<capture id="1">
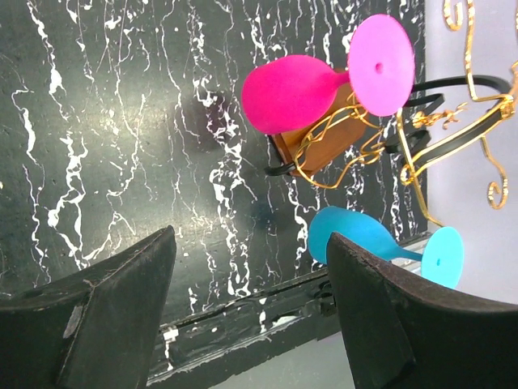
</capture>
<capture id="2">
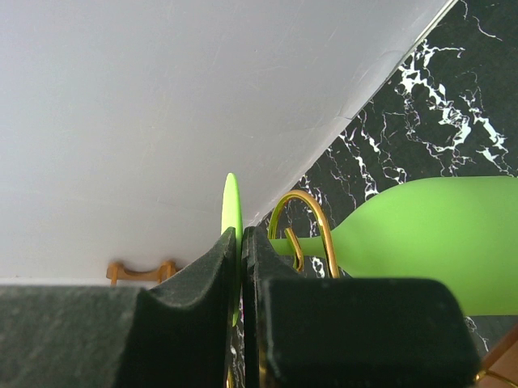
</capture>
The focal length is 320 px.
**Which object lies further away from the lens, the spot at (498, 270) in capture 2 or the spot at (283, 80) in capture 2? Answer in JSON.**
{"answer": "spot at (283, 80) in capture 2"}

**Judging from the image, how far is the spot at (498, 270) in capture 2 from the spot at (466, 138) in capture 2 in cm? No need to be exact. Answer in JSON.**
{"answer_cm": 25}

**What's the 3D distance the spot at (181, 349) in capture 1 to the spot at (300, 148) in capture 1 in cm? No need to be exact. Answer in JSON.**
{"answer_cm": 35}

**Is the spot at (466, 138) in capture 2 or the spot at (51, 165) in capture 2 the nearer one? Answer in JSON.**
{"answer": "spot at (466, 138) in capture 2"}

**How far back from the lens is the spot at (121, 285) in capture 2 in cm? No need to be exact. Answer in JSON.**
{"answer_cm": 94}

